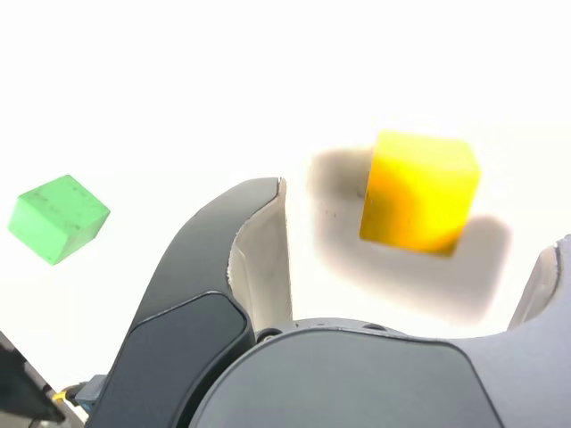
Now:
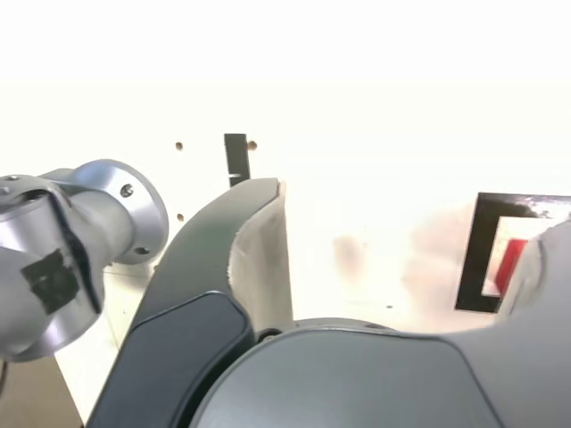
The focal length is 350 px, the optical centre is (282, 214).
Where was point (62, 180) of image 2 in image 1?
[93, 396]
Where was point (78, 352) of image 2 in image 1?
out of view
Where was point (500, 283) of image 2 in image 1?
out of view
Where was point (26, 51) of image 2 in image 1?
[38, 306]
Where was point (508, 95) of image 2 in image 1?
[420, 285]
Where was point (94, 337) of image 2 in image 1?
out of view
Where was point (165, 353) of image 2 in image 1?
on the gripper
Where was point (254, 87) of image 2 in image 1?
hidden
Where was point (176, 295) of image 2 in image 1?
on the gripper
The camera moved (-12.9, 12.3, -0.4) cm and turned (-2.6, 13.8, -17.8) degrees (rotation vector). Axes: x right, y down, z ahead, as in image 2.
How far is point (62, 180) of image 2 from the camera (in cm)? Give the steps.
Match in image 1: (93, 396)
Lens distortion: small
Corrected for the turn = (93, 396) rotated by (2.6, -13.8, 17.8) degrees = (-86, 319)
Shift in x = -86 - 62 = -148 px
Pixels from centre = -86 - 282 = -368 px
Depth = (focal length * move right - pixels from centre * move ahead) / shift = (350 * (-12.9) - (-368) * (-0.4)) / (-148) = (-4515 - 147.2) / (-148) = -4662.2 / (-148) = 31.5 cm
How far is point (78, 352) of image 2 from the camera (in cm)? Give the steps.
Match in image 1: out of view, so can't triangulate
Depth by eye ≈ 44.9 cm
